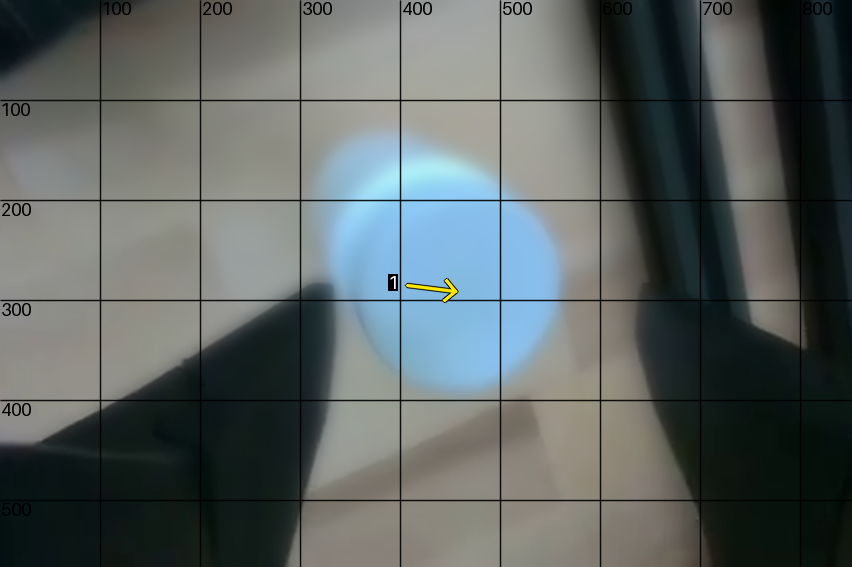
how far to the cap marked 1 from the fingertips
0.4 inches
